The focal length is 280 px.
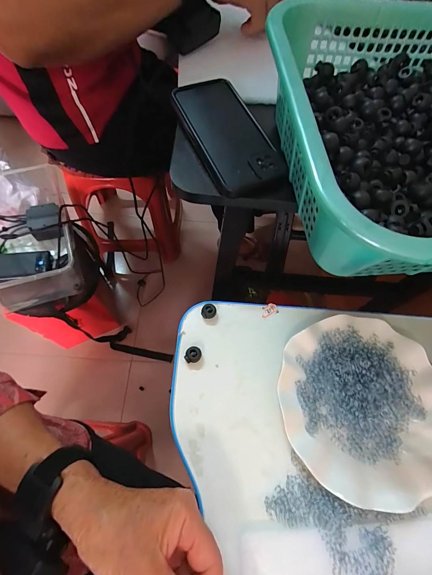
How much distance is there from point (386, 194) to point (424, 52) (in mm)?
230

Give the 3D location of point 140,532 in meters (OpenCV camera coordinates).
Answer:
(-0.054, 0.175, 0.198)

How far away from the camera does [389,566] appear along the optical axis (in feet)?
0.800

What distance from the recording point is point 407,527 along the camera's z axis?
262 mm

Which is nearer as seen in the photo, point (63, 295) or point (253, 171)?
point (253, 171)

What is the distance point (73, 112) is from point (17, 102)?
9.6 cm

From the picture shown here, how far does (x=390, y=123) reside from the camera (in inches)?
11.38

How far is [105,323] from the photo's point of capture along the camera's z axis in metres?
0.923

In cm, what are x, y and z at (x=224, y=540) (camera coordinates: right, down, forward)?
(0.7, 23.1, 25.3)

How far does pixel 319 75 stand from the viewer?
319 mm

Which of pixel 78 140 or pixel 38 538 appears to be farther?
pixel 78 140

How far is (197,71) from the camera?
0.383m

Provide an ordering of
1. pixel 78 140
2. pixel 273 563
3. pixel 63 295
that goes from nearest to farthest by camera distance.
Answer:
pixel 273 563 → pixel 78 140 → pixel 63 295

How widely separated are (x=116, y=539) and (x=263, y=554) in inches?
5.59

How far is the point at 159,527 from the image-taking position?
0.663 feet

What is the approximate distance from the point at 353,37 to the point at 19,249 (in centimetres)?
78.9

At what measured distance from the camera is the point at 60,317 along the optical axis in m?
0.695

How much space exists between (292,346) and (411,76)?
1.083 ft

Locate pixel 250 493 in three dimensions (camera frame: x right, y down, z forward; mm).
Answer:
(33, 200, 269)

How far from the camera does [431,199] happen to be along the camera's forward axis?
26.6 centimetres

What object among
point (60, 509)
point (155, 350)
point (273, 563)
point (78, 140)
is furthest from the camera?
point (155, 350)

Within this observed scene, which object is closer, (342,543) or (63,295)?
(342,543)

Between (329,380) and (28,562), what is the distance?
30.2 centimetres
